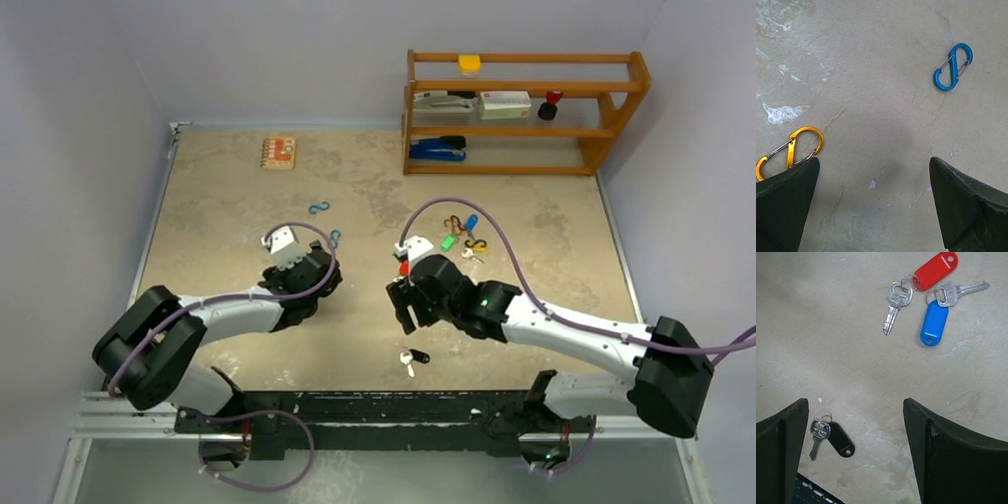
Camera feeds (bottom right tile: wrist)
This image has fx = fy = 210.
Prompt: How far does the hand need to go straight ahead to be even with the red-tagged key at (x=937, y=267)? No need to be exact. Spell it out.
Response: five inches

